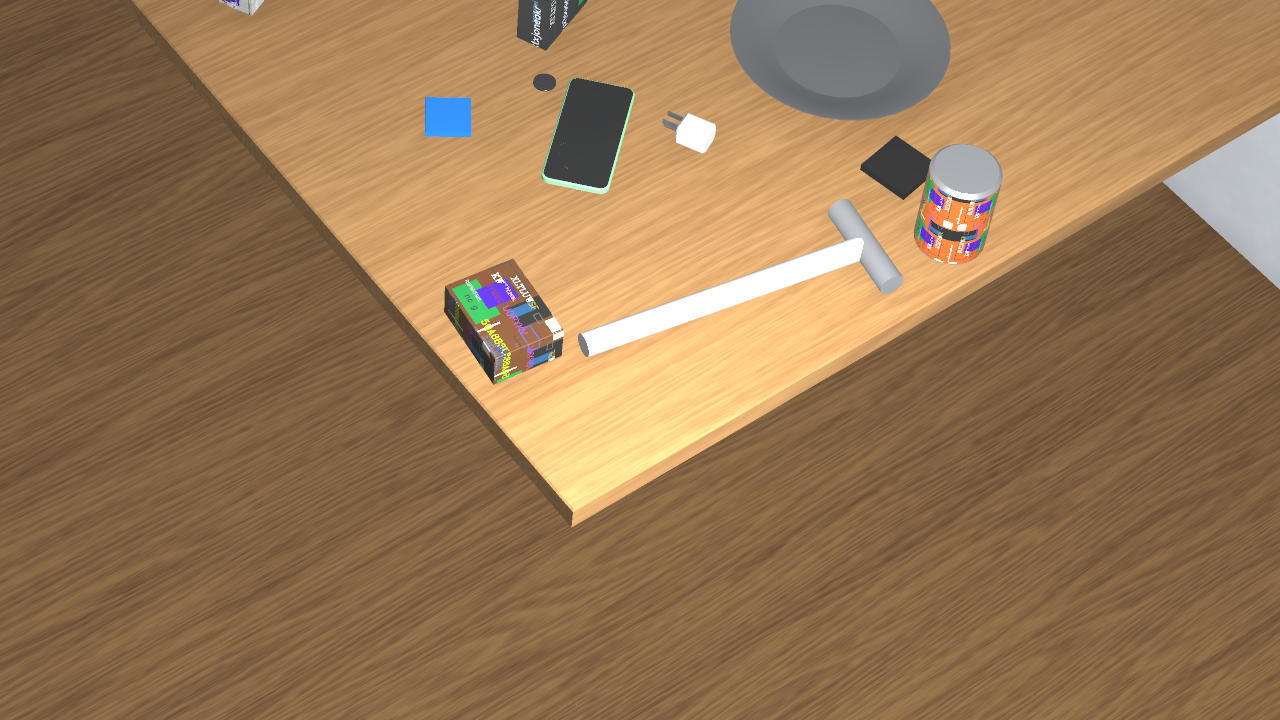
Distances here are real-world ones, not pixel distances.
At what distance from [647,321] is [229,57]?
56.2 cm

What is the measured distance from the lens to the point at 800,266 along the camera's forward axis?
2.745 metres

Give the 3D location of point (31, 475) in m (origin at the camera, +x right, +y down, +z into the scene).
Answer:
(-0.813, 0.154, 3.646)

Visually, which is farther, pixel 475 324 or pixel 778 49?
pixel 778 49

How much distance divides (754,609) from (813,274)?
94.8 cm

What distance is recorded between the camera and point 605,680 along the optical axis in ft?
11.556

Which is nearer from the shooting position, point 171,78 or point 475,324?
point 475,324

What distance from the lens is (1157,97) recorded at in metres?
2.958

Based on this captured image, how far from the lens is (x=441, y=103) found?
9.393 ft

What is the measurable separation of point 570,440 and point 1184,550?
1.368m

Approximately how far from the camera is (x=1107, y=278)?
3.996m

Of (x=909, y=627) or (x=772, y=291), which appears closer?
(x=772, y=291)

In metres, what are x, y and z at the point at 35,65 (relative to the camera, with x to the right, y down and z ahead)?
(-0.905, -0.441, 4.089)

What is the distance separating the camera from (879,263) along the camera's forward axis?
2.754 m

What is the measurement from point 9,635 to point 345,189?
1.014 m

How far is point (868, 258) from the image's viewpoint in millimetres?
2761

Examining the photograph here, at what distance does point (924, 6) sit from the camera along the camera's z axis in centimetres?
298.6

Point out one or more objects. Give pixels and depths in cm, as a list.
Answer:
- coin (544, 82): 290.1 cm
- plug (692, 131): 284.3 cm
